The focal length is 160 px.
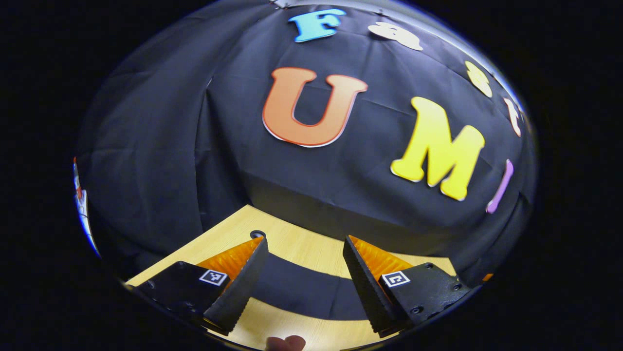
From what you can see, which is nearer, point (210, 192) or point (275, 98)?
point (275, 98)

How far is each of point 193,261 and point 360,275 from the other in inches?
20.15

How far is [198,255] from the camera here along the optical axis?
346 mm

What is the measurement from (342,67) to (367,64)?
0.09 m

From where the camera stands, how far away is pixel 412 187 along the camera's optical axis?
425mm

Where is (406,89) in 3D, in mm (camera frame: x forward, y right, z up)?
(348, 302, 317)

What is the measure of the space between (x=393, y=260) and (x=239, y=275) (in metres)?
0.11

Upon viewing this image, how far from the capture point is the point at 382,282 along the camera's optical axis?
0.204 feet

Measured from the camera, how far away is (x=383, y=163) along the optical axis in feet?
1.46

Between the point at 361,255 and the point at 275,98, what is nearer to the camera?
the point at 361,255

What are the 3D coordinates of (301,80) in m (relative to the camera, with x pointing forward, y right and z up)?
(0.430, -0.033, 0.374)

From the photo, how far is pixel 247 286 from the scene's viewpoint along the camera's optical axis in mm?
77

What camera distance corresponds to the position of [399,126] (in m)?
0.40

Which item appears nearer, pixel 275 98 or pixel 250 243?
pixel 250 243

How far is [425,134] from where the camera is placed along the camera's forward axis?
36.7 cm

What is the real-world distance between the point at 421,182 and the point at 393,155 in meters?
0.14

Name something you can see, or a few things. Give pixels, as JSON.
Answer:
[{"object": "jeans", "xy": [302, 287]}, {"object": "table", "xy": [229, 226]}]

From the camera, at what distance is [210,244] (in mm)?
412
